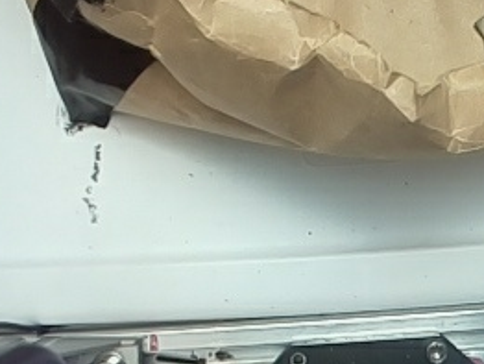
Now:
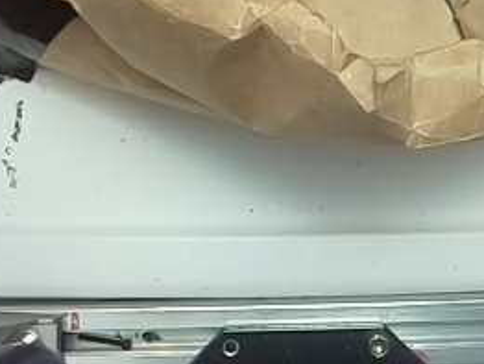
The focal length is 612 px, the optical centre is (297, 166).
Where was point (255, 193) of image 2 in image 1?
[313, 215]
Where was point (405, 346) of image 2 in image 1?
[462, 353]
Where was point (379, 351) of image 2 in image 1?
[437, 358]
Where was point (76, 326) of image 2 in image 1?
[155, 347]
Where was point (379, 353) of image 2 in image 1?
[438, 360]
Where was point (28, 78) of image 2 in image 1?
[104, 124]
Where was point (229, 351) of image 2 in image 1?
out of view
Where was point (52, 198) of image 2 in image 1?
[130, 230]
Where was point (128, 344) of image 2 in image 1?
[202, 363]
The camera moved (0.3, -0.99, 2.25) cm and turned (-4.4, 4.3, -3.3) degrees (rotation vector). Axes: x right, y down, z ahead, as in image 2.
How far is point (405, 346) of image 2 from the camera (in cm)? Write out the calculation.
Same point in image 1: (462, 353)
Lens distortion: small
With the camera's turn undone = (462, 353) rotated by (4.4, -4.3, 3.3) degrees = (402, 308)
Disparity in y = 308 − 346 = -38 px
Pixels from centre = 308 − 166 = 142 px
Depth = (focal length × move down − pixels from centre × move ahead) / disparity = (612 × (-0.99) − 142 × 2.25) / (-38) = (-605.88 − 319.5) / (-38) = -925.38 / (-38) = 24.4 cm
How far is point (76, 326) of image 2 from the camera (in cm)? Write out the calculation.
Same point in image 1: (155, 347)
Lens distortion: small
With the camera's turn undone = (155, 347) rotated by (4.4, -4.3, 3.3) degrees = (100, 290)
Disparity in y = 290 − 326 = -36 px
Pixels from centre = 290 − 166 = 124 px
Depth = (focal length × move down − pixels from centre × move ahead) / disparity = (612 × (-0.99) − 124 × 2.25) / (-36) = (-605.88 − 279) / (-36) = -884.88 / (-36) = 24.6 cm
